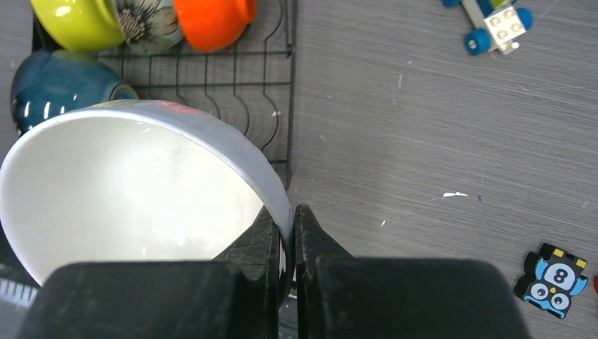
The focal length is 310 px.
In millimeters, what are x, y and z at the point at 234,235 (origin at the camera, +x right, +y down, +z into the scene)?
(-33, 34, 165)

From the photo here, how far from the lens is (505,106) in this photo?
352 millimetres

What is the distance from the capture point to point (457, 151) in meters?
0.357

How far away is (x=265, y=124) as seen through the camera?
1.229 feet

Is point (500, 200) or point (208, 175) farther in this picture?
point (500, 200)

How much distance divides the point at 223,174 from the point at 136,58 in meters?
0.317

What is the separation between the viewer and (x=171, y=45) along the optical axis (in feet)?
1.094

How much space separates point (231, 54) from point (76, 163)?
0.277 metres

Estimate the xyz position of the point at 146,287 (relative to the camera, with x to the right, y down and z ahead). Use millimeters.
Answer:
(-16, 12, 32)

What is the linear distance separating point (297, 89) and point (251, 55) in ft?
0.236

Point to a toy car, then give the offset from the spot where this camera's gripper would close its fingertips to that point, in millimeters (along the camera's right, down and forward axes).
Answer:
(493,25), offset (217, -179, 178)

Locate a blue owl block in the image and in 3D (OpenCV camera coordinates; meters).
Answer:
[557,272], at (0.286, 0.108, 0.329)

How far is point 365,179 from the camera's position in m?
0.366

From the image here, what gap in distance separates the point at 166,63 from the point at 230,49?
0.276 feet

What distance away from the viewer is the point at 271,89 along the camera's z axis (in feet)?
1.231

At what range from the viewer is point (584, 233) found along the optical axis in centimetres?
34.4

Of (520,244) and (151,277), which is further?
(520,244)

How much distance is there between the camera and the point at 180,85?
1.248 ft

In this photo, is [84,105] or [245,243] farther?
[84,105]
